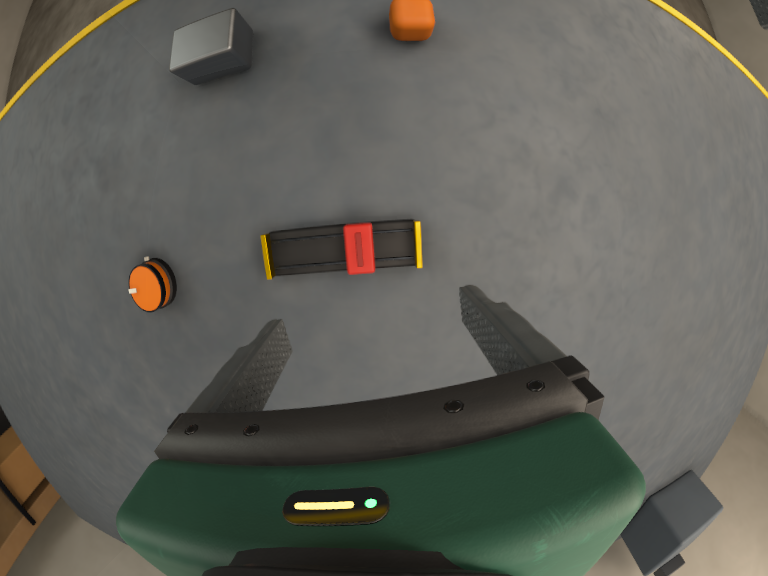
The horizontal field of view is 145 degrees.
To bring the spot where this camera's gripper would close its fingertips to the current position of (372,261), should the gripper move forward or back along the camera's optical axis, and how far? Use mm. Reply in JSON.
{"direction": "forward", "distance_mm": 114}

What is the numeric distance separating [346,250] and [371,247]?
2.5 cm

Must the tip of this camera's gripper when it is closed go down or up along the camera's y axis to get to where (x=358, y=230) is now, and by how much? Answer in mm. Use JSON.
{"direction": "up", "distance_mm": 76}

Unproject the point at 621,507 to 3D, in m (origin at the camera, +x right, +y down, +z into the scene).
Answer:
(0.038, 0.035, 0.029)

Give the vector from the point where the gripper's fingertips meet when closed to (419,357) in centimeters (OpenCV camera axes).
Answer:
(5.1, 6.5, 18.0)

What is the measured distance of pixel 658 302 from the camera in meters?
0.355

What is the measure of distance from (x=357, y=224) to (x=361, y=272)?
0.048 meters

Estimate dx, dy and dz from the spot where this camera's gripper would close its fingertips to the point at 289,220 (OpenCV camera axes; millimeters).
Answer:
(-96, -94, 129)

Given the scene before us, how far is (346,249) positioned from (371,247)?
2.5 cm

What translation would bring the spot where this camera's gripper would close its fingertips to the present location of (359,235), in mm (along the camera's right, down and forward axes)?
(-16, -71, 104)

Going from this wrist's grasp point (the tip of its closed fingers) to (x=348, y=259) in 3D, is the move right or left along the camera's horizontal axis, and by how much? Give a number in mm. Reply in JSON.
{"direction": "left", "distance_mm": 28}

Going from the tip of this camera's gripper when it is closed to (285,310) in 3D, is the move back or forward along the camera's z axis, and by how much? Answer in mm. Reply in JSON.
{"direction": "forward", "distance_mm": 158}

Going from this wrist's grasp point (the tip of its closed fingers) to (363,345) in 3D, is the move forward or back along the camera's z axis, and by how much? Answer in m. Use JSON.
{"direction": "forward", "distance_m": 0.173}

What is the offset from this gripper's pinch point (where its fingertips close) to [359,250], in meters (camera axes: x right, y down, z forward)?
(-0.017, -0.057, 0.108)

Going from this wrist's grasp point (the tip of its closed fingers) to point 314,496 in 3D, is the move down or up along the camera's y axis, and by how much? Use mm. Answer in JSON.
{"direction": "down", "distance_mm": 17}

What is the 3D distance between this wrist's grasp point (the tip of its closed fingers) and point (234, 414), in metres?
0.118

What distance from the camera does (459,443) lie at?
5.5cm

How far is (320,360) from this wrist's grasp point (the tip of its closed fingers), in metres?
0.204

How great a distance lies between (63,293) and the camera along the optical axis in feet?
1.074

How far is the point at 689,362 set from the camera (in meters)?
0.401
